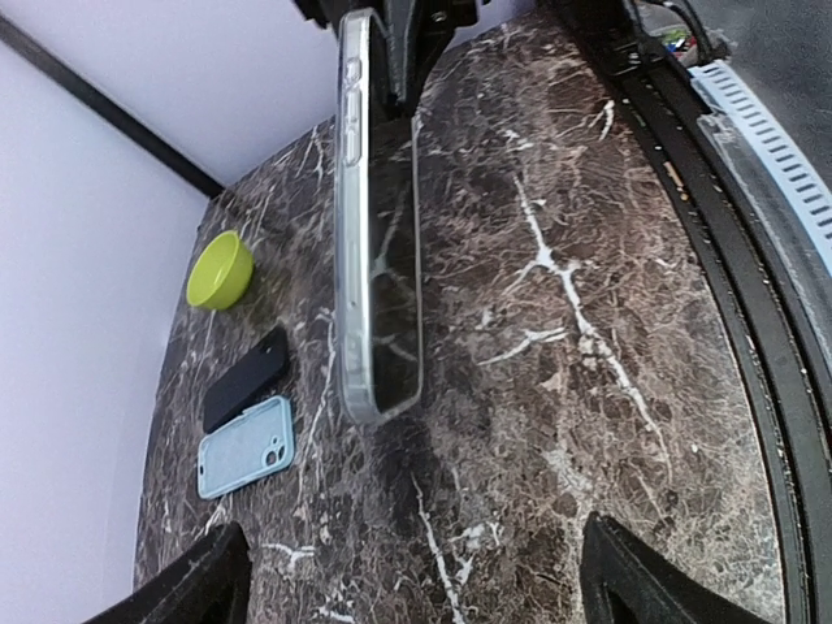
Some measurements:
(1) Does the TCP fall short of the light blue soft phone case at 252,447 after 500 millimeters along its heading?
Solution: No
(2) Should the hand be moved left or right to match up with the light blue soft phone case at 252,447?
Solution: Left
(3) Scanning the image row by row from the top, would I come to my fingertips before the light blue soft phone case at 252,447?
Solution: No
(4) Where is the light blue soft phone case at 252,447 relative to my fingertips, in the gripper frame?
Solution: 161 millimeters to the left, then 213 millimeters down, then 271 millimeters forward
